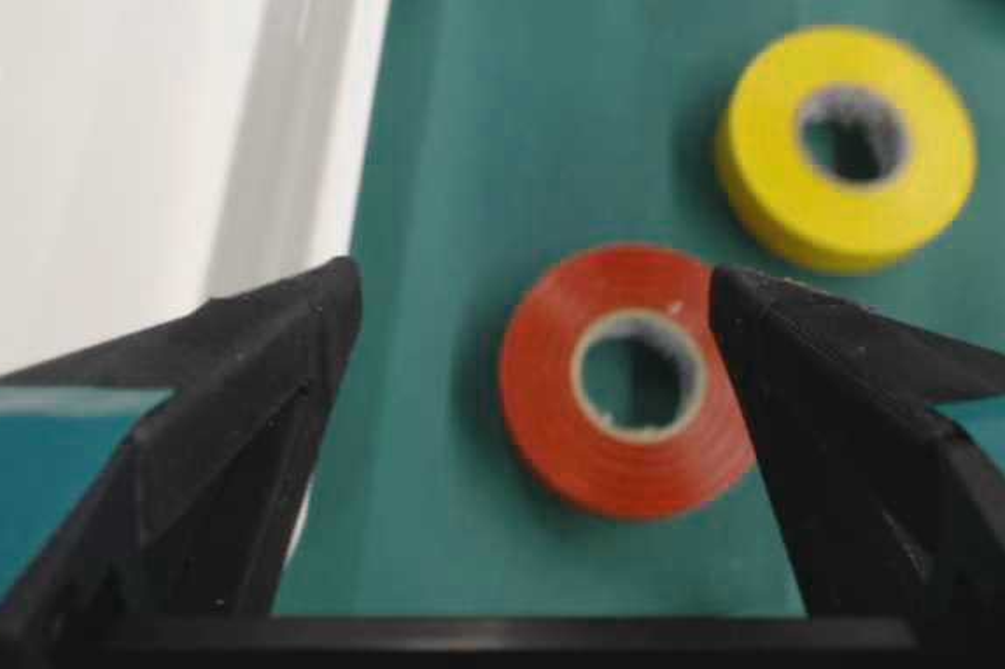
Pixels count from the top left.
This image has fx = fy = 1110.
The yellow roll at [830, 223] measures 7.3 cm across.
